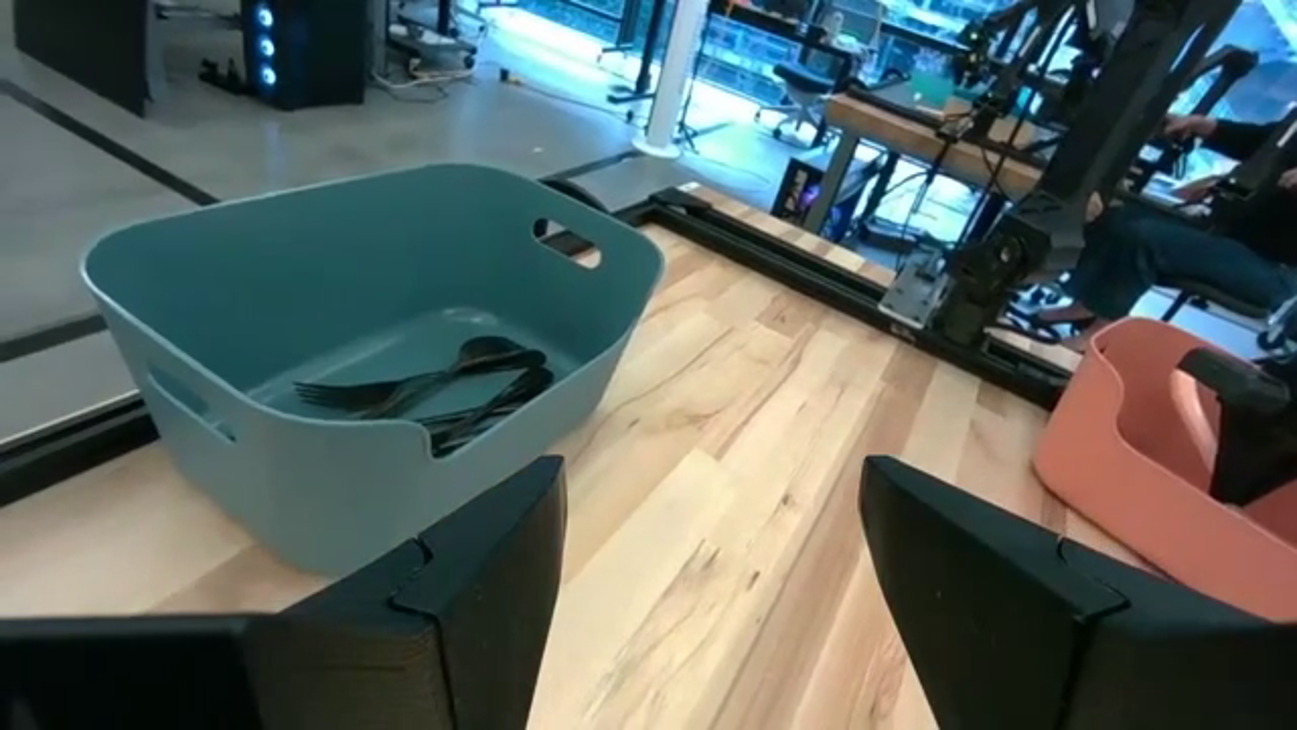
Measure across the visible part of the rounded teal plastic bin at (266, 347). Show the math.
Real span ≈ 28.1 cm
Edges: (162, 437), (606, 215)
Span in the image = √((606 - 162)² + (437 - 215)²) = 496 px
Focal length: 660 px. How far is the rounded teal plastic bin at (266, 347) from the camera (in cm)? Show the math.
Distance from the camera = focal length × real span / span in the image = 660 × 28.1 / 496 = 37.4 cm
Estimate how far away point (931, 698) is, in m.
0.086
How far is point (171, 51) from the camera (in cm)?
294.5
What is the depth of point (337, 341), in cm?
43.0
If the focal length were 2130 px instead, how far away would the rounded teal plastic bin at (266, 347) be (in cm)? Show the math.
Distance from the camera = focal length × real span / span in the image = 2130 × 28.1 / 496 = 120.7 cm
